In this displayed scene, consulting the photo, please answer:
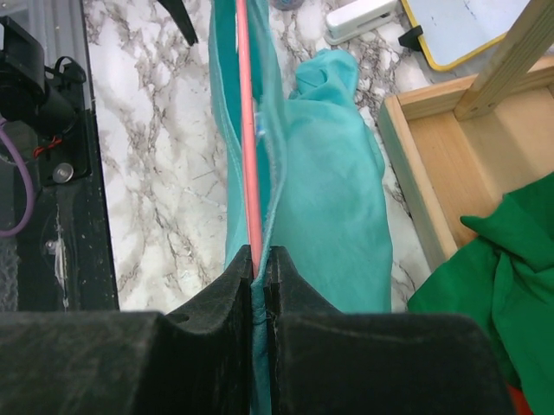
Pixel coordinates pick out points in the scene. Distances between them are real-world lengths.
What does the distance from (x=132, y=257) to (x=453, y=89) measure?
17.37 inches

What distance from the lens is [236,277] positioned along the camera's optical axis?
0.339 feet

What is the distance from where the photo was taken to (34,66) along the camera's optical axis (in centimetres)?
39.4

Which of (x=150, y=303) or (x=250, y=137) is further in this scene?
(x=150, y=303)

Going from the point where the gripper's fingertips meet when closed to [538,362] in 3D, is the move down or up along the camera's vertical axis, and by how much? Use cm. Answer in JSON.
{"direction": "down", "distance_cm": 8.6}

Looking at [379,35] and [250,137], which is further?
[379,35]

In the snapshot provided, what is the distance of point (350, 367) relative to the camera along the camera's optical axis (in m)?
0.03

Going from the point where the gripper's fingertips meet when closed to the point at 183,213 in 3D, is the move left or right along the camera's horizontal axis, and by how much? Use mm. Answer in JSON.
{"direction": "left", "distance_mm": 117}

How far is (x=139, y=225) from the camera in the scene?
444 millimetres

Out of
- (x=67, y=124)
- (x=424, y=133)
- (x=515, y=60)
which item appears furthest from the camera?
(x=67, y=124)

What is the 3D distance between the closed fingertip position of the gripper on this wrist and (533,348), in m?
0.23

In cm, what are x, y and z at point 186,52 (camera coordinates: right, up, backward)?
(-14.1, 24.1, -51.9)

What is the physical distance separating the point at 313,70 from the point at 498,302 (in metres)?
0.34

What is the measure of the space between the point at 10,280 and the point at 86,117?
0.25 metres

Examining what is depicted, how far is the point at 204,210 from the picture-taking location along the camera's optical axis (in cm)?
44.0

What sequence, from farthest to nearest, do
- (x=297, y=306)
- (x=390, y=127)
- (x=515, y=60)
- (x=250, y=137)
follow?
(x=390, y=127)
(x=515, y=60)
(x=250, y=137)
(x=297, y=306)

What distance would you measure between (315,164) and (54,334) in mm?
360

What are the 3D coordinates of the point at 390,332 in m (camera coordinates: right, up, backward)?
(0.011, -0.012, -0.033)

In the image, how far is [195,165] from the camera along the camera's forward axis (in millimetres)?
461

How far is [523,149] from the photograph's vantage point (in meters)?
0.41

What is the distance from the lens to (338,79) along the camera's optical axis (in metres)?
0.43

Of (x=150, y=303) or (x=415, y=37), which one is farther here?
(x=415, y=37)

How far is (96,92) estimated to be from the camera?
20.29 inches

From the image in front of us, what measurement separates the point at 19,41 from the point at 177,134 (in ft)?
0.65

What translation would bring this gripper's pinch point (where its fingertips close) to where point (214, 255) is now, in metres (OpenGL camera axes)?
(-0.073, -0.039, -0.272)

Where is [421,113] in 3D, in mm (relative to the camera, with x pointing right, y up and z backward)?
(181, 120, -427)

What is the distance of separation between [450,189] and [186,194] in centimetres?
33.1
